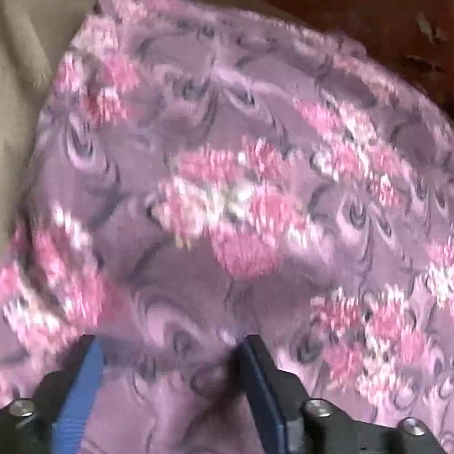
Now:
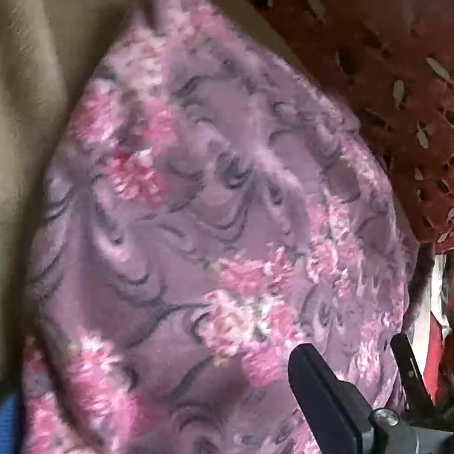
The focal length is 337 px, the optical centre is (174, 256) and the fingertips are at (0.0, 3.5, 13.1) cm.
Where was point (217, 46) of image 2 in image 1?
[171, 15]
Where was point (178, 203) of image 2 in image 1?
[144, 122]
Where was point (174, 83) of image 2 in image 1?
[132, 46]
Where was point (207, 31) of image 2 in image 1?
[161, 9]
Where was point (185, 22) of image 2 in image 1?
[139, 8]
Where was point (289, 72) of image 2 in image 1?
[259, 19]
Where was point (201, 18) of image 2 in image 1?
[155, 2]
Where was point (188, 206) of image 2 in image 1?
[153, 123]
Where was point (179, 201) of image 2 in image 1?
[145, 120]
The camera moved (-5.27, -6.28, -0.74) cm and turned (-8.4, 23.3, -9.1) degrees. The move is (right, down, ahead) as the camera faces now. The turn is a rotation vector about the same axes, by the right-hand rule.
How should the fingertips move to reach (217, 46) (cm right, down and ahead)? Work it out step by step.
Match in image 1: (171, 15)
Lens distortion: too large to triangulate
Depth by eye ≈ 13.6 cm
Right of the camera ≈ 2.0 cm
Down from the camera ≈ -9.9 cm
Offset = (right, down, depth) − fingertips = (2.0, -9.9, 13.6) − (0.0, 3.5, 13.1) = (2.0, -13.4, 0.5) cm
Would the fingertips close on that exact spot? no
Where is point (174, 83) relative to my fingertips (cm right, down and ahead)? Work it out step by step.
Match in image 1: (132, 46)
Lens distortion: too large to triangulate
Depth by eye ≈ 11.9 cm
Right of the camera ≈ 0.0 cm
Down from the camera ≈ -6.7 cm
Offset = (right, down, depth) − fingertips = (0.0, -6.7, 11.9) − (0.0, 3.5, 13.1) = (0.0, -10.2, -1.2) cm
Would the fingertips close on that exact spot? no
